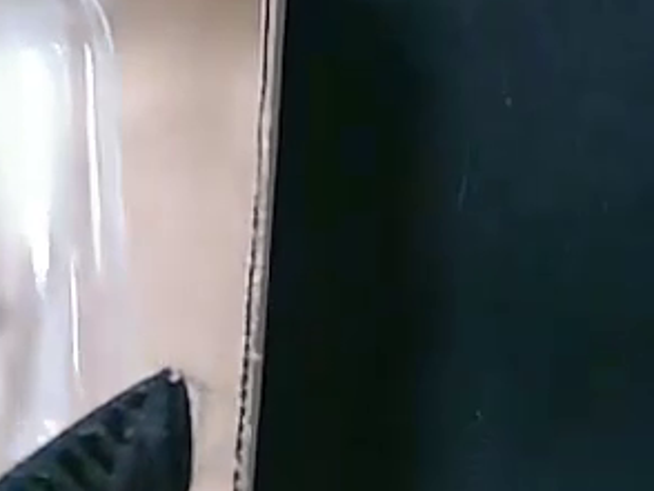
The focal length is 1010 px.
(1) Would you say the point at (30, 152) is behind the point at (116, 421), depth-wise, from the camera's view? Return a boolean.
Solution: true
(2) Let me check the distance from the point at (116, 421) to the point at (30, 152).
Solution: 0.090 meters
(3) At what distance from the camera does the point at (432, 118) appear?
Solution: 0.195 meters
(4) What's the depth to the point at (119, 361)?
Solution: 0.190 meters
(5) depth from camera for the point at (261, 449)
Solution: 0.187 meters
